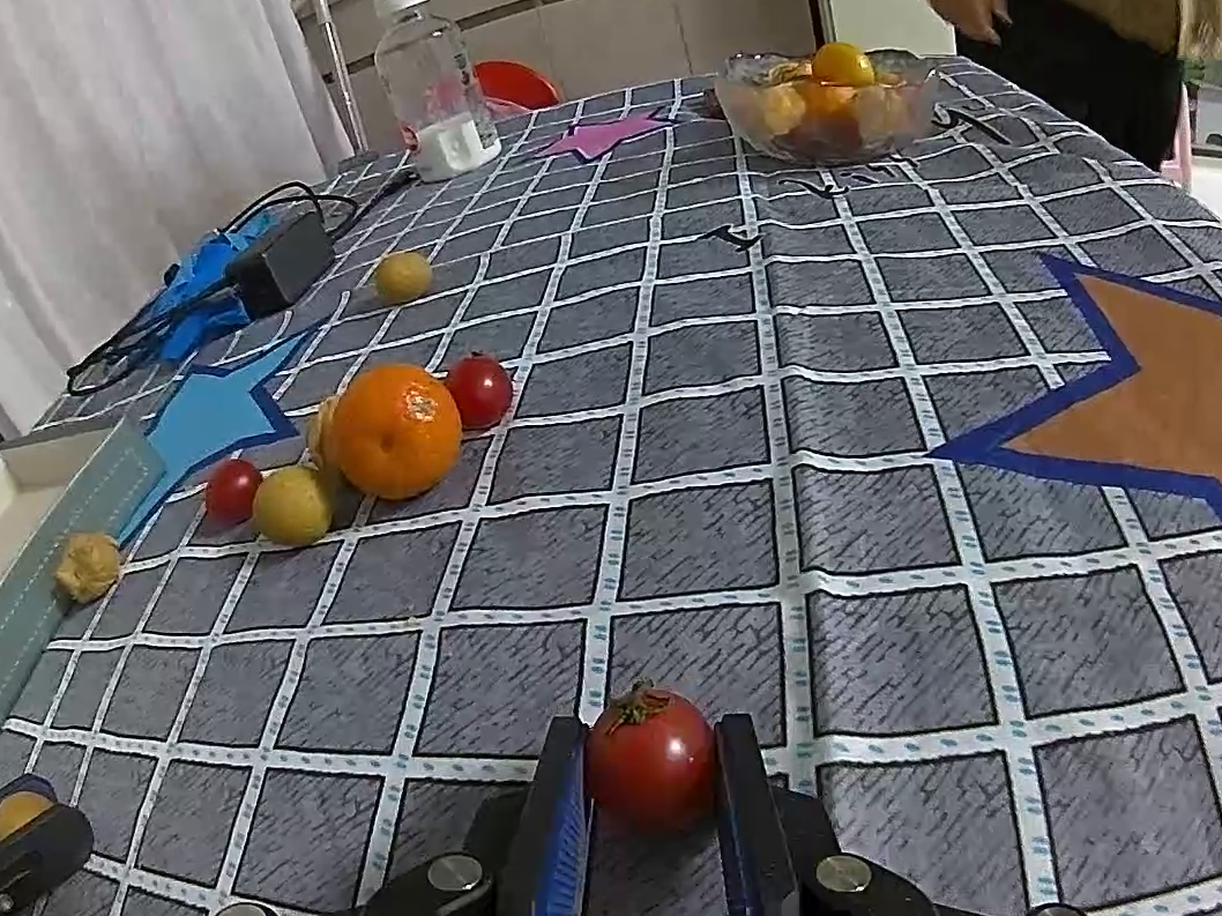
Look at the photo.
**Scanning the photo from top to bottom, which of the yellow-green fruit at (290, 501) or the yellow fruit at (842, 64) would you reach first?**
the yellow fruit

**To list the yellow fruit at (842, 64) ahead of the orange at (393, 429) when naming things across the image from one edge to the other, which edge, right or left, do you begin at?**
right

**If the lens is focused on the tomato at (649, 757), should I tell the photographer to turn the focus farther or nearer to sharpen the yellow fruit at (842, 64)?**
farther

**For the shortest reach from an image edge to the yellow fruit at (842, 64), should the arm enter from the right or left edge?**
right

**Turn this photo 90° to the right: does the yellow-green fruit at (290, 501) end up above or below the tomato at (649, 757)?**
above

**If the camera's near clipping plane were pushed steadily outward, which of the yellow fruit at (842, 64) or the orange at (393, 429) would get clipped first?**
the orange

